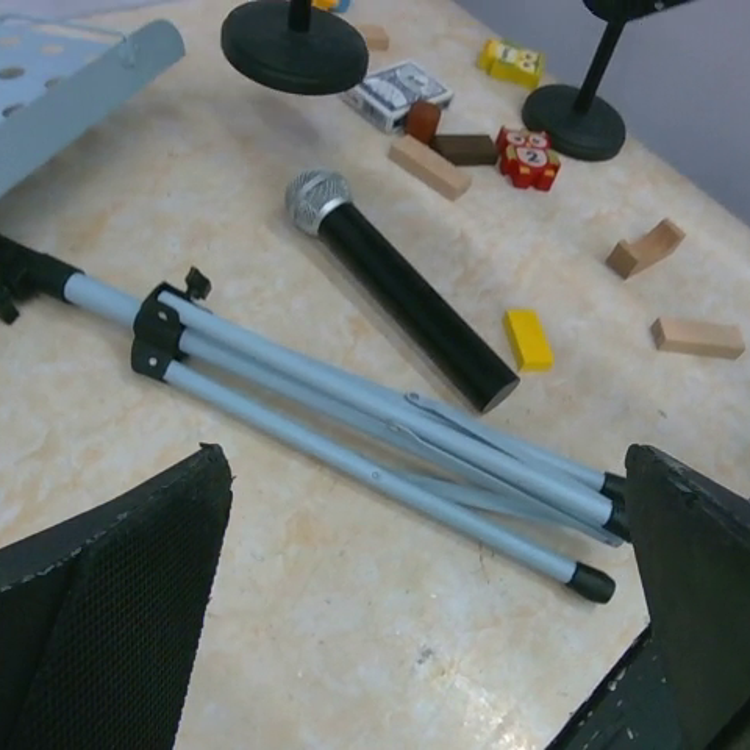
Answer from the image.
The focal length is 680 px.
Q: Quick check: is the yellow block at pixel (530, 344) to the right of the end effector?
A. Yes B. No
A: A
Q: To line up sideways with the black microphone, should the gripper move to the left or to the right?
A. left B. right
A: A
